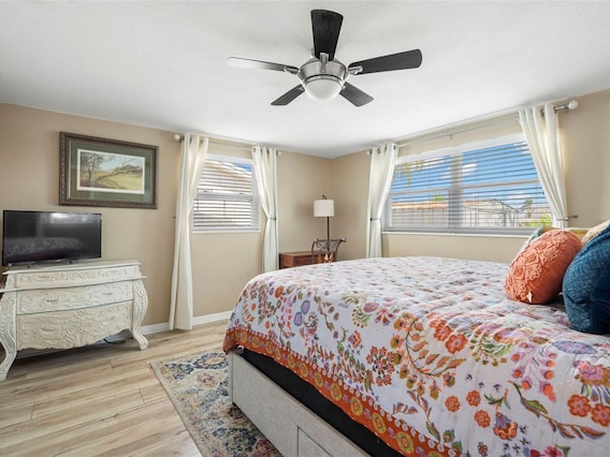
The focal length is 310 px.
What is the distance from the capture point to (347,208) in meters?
5.01

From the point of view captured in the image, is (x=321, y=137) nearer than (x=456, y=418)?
No

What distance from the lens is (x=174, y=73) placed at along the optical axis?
236 cm

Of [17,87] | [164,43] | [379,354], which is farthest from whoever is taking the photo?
[17,87]

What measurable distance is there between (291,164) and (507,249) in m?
3.09

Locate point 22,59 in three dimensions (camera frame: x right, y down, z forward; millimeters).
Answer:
(-1973, -1179, 2171)

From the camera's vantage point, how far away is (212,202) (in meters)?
4.19

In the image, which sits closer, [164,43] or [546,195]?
[164,43]

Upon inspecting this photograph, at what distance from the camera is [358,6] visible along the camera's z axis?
65.2 inches

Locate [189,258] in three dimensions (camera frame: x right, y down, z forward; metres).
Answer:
(-1.41, 0.36, 3.80)

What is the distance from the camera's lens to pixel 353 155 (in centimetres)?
492

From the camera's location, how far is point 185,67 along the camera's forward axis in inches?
89.4

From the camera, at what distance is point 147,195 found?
3.65 metres

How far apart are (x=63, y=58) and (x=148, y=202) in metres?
1.74

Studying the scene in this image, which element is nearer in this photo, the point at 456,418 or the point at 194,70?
the point at 456,418

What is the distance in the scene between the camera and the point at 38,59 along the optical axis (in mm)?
2174

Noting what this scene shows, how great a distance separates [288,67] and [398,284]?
1441 millimetres

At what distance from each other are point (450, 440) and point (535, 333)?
0.41 meters

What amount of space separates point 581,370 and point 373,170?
3876mm

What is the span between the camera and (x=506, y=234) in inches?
128

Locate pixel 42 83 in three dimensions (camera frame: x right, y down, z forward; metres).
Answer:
(-2.13, -1.18, 2.52)

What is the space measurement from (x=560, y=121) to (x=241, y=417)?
3671 mm

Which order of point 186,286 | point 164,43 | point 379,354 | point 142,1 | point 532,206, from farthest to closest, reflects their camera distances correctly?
point 186,286
point 532,206
point 164,43
point 142,1
point 379,354
